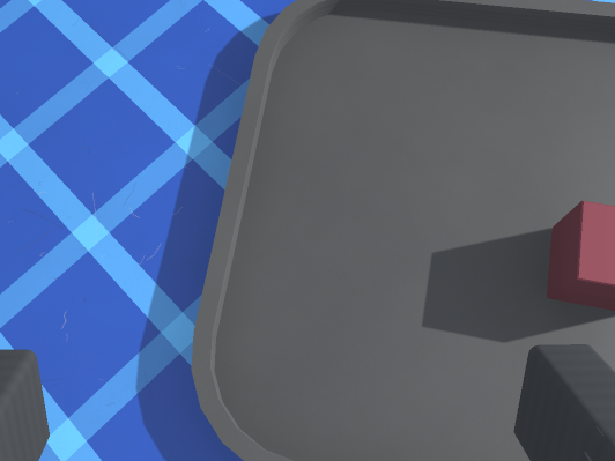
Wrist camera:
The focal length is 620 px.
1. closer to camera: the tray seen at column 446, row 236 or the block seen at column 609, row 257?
The block
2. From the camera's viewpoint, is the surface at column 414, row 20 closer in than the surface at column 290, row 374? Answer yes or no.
No
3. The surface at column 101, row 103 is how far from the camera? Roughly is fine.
~27 centimeters
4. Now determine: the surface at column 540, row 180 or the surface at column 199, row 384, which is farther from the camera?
The surface at column 540, row 180
